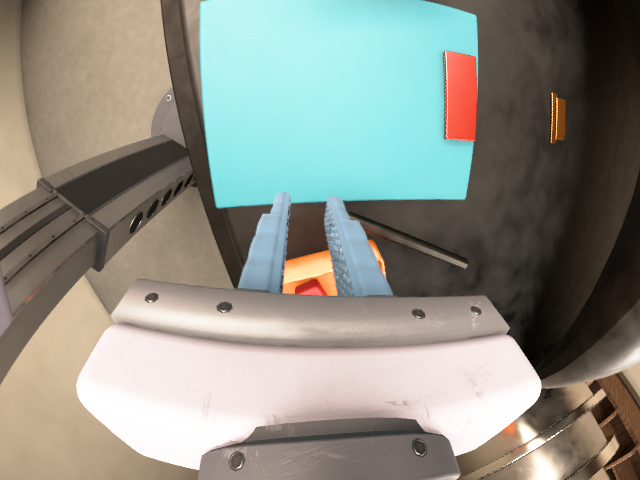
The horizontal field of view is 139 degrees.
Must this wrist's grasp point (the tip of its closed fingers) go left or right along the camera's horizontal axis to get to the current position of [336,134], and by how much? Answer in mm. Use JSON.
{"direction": "right", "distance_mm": 29}

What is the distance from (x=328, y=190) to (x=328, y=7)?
23.4 centimetres

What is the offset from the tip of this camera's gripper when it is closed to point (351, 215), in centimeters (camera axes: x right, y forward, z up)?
(5.1, 13.7, 0.7)

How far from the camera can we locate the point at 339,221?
0.16 m

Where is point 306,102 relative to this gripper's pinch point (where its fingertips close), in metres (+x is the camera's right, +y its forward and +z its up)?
(-0.006, 0.072, 0.135)

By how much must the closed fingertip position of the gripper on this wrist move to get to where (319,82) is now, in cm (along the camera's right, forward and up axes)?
(0.9, 6.2, 15.7)

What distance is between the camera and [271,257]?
115 mm

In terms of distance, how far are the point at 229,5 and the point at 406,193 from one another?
33.5 cm

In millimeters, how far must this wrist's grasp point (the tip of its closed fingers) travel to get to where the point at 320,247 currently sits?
179

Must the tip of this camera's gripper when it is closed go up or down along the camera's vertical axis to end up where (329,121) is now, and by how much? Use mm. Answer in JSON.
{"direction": "up", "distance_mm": 116}

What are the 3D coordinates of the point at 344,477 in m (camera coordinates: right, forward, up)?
(0.004, 0.028, -0.036)

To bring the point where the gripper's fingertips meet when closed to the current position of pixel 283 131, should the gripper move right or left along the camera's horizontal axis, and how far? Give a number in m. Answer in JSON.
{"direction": "left", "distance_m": 0.034}

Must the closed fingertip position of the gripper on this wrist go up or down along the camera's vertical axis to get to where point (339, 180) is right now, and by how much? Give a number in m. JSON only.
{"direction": "up", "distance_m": 0.050}

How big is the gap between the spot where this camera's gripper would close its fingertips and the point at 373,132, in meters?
0.16

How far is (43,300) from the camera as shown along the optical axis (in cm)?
22.7

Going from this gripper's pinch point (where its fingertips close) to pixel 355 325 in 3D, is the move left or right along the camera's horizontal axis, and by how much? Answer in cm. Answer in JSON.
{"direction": "right", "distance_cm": 1.9}

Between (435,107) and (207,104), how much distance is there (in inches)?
11.16

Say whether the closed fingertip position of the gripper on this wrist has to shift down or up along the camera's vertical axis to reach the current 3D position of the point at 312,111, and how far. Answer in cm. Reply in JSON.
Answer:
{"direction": "up", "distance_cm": 12.6}

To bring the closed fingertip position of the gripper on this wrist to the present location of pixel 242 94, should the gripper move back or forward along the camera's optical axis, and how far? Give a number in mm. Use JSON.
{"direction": "forward", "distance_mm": 61}

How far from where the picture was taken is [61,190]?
0.33 metres
